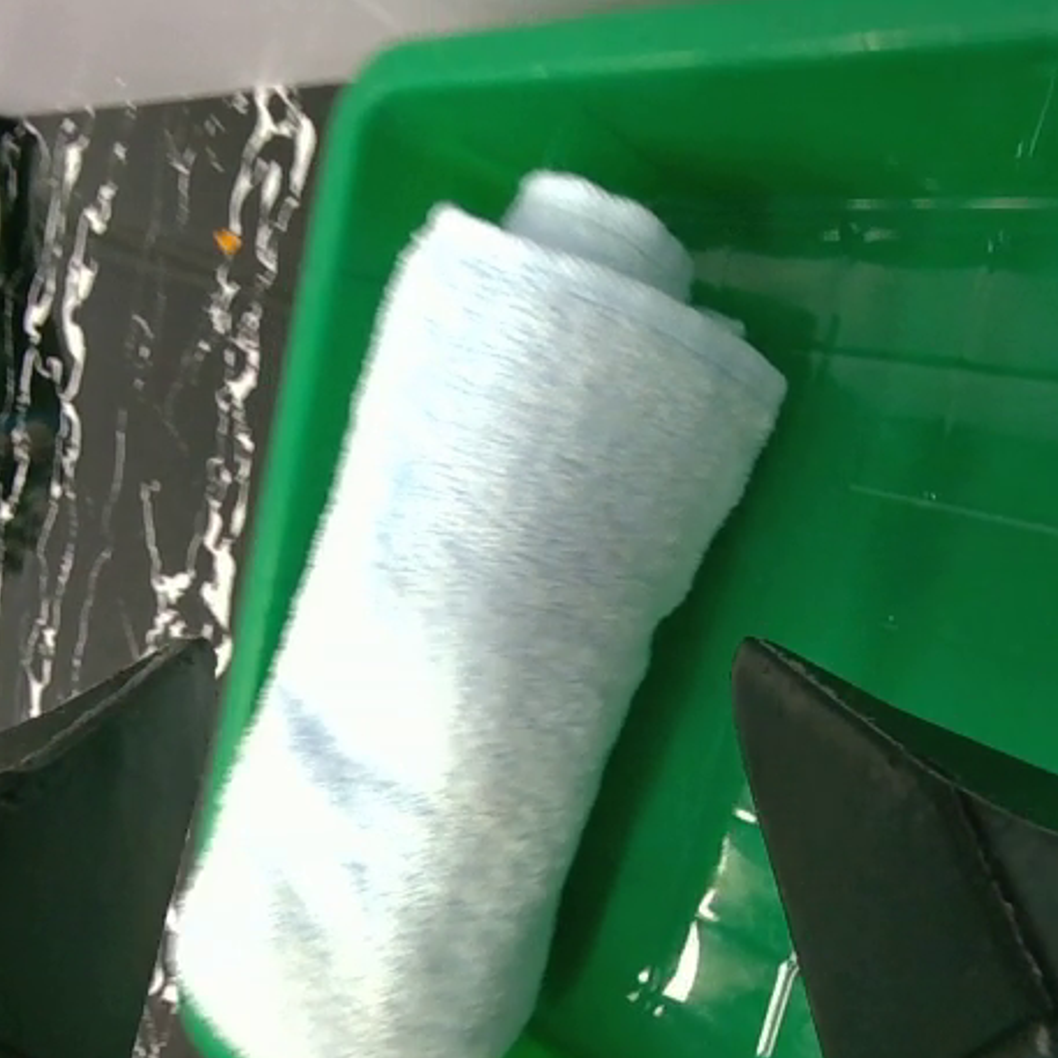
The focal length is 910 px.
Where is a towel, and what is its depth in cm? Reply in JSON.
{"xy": [561, 427], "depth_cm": 15.7}
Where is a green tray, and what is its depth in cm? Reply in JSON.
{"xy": [938, 184], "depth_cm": 17.0}
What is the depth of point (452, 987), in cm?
17.8
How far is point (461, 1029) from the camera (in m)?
0.18
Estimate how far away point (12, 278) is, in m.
0.46
